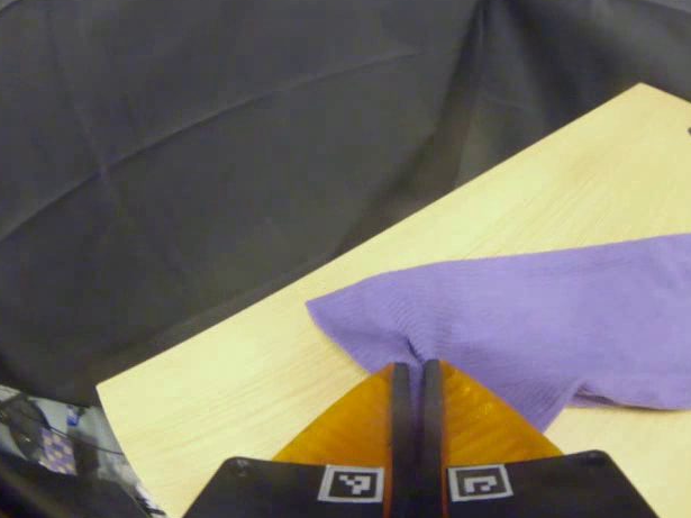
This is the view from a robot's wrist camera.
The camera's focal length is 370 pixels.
**Find the table and give the pixel.**
(551,187)

**Can you tell how far the spot at pixel (188,365) is from the camera? No need to be exact. Reply in plain English.**
The camera is 18 cm from the spot at pixel (188,365).

**The spot at pixel (457,175) is how far from the spot at pixel (426,406)? No need to be exact. Reply in plain English.**
Around 96 cm, point to point.

